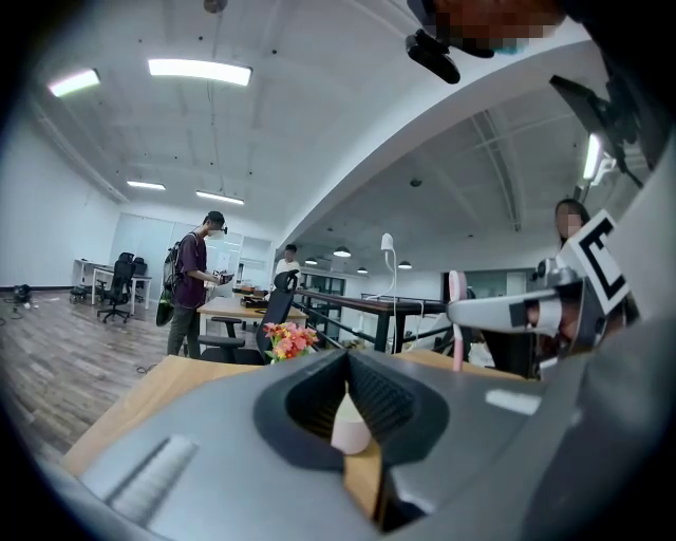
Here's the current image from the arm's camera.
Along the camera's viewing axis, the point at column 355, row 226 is 16.8 ft out.
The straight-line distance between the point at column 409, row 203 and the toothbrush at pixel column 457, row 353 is 13.8 ft.
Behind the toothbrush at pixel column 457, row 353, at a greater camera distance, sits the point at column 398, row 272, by 20.9 ft.
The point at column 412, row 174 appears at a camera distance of 8.9 ft.
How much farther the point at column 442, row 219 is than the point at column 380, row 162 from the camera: 9.4 ft.
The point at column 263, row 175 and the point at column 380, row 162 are 11.4 ft apart.
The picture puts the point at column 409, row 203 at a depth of 11.9 ft.
